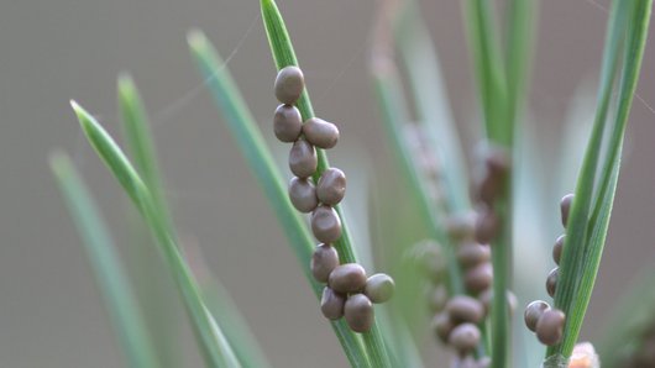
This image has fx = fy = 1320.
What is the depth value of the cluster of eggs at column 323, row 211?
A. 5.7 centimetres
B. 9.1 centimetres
A
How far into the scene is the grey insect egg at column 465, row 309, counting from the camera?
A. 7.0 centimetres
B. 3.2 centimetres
A
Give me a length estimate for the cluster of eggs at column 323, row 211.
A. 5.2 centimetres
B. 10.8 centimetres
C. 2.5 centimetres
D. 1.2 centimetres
D
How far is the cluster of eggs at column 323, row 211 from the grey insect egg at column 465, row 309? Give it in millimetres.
16 millimetres
